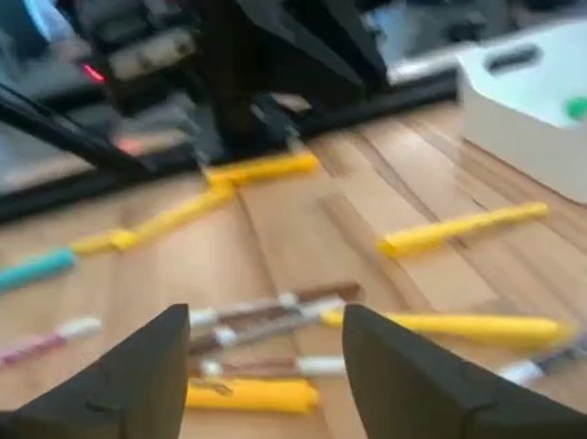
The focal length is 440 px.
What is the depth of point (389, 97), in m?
0.55
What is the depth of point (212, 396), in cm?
25.9
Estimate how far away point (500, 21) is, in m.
2.27
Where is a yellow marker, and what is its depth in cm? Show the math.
Position in the image: (403, 243)
Edge pixels: (379, 249), (546, 207)
Span in pixels = √((546 − 379)² + (249 − 207)²) = 172 px
Actual span ≈ 13.2 cm
Depth = focal length × actual span ÷ span in pixels = 440 × 13.2 ÷ 172 = 33.8 cm
